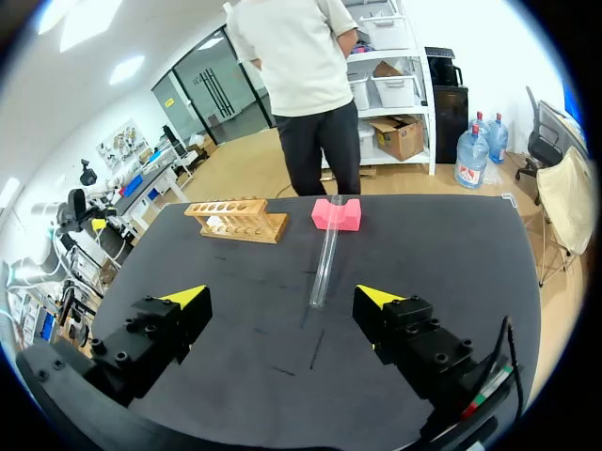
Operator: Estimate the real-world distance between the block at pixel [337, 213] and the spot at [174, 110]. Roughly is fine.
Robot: The real-world distance between the block at pixel [337, 213] and the spot at [174, 110] is approximately 520 cm.
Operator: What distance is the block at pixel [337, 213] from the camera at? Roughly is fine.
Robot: The estimated depth of the block at pixel [337, 213] from the camera is 34 cm.
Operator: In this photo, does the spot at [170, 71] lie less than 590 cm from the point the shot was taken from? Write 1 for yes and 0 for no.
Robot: 1
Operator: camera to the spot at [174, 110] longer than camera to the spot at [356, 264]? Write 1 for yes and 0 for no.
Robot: 1
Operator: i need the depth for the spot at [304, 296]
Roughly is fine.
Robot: Seen from the camera, the spot at [304, 296] lies at a depth of 29 cm.
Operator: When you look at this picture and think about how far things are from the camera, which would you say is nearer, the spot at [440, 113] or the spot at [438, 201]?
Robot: Of the spot at [440, 113] and the spot at [438, 201], the one in front from the camera's view is the spot at [438, 201].
